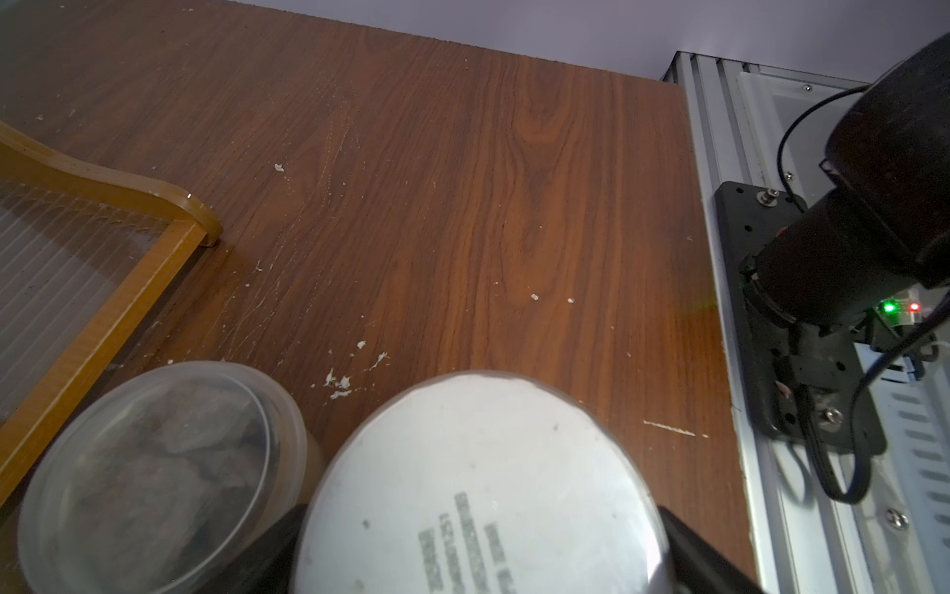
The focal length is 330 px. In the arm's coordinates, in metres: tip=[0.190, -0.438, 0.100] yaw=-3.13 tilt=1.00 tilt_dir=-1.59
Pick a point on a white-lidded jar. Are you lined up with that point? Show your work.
White-lidded jar: pixel (478, 488)
Going straight down, the gripper lands at: (475, 503)
Offset right in the image: about -0.001 m
Offset up in the image: about 0.001 m
Image right, in the arm's axes = (cos(yaw), sin(yaw)) = (cos(-3.13), sin(-3.13)) = (-1.000, -0.012)
Image up, in the arm's axes = (-sin(yaw), cos(yaw)) = (0.012, -1.000)
Move = offset right * image right + offset up * image up = -0.001 * (-1.000, -0.012) + 0.001 * (0.012, -1.000) = (0.001, -0.001) m
Target = tip + move = (0.190, -0.438) + (0.001, -0.001) = (0.191, -0.439) m
Length of the move = sqrt(0.001^2 + (-0.001)^2) = 0.001 m
Lined up (within 0.02 m)? 0.001 < 0.02, so yes
